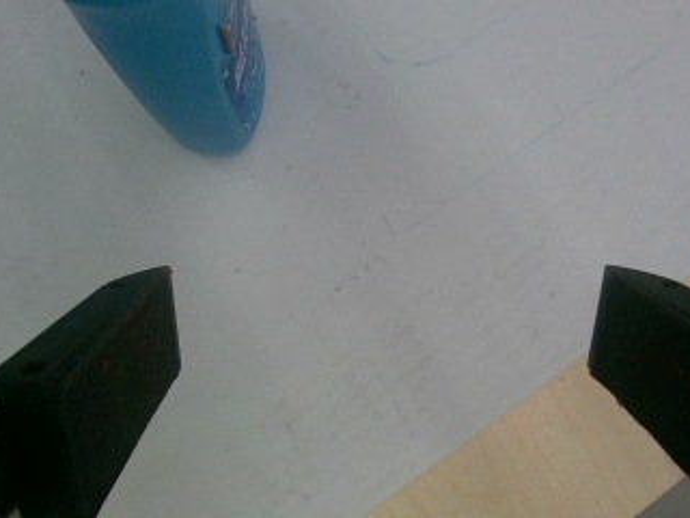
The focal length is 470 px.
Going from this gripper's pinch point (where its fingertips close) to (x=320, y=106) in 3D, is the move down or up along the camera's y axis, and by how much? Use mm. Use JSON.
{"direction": "up", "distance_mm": 97}

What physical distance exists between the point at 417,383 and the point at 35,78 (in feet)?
0.967

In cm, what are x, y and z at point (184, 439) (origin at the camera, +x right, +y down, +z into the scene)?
(-9.9, 11.1, 28.7)

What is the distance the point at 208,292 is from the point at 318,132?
0.117 metres

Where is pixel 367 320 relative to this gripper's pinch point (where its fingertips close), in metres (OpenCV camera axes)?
(0.006, 0.031, 0.175)

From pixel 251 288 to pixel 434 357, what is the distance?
0.120 metres

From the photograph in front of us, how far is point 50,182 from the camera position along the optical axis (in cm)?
28.0

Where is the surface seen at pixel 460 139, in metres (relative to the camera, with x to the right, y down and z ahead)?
(0.070, -0.073, 0.285)

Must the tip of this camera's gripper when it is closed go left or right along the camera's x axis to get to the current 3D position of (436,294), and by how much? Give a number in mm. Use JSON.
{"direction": "right", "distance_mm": 48}

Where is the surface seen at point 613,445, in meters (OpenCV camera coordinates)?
(0.168, 0.117, 0.293)

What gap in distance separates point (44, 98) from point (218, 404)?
0.213 metres

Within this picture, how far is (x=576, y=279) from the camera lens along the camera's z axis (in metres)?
0.290

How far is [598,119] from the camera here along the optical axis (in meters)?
0.287

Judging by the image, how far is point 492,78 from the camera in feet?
0.933

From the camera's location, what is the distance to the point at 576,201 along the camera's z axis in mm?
288

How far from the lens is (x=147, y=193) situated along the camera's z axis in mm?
282

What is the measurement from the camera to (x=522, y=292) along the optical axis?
289mm

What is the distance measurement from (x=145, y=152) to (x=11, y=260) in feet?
0.344

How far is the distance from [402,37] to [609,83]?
130mm

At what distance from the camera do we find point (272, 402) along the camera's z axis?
0.945 feet

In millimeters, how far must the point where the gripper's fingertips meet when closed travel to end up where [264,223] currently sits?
182

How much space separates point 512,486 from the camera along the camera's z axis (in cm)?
29.2
